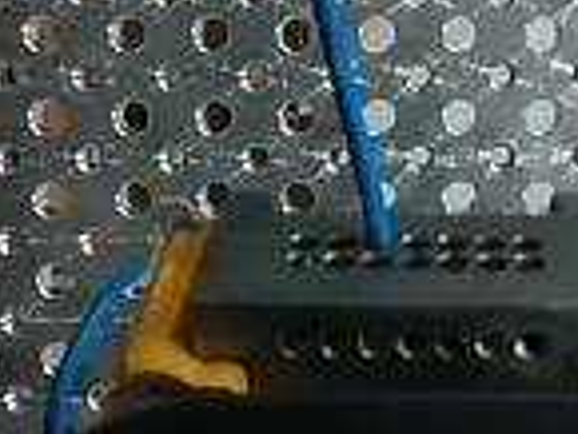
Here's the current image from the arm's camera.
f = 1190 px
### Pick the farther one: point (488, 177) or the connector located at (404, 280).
Point (488, 177)

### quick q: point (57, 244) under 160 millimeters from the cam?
No

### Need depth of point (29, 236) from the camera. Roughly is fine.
Around 30 centimeters

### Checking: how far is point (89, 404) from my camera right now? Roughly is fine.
Around 31 centimeters

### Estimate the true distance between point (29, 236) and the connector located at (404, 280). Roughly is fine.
Around 20 centimeters

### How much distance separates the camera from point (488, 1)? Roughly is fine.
Around 29 centimeters

